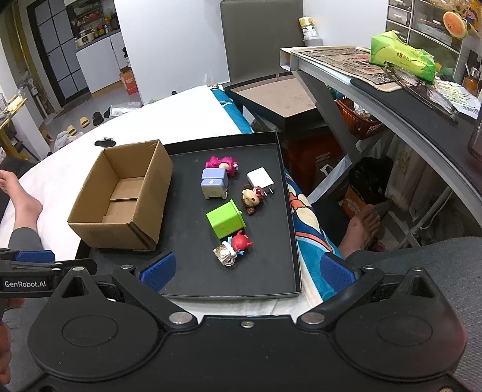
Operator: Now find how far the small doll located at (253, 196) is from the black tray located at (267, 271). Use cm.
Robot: 13.3 cm.
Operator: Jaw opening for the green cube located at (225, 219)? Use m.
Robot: 0.052 m.
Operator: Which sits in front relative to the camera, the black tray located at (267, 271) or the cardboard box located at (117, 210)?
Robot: The black tray.
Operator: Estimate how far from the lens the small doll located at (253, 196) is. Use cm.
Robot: 39.9 cm.
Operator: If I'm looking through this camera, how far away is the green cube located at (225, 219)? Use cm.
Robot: 35.6 cm.
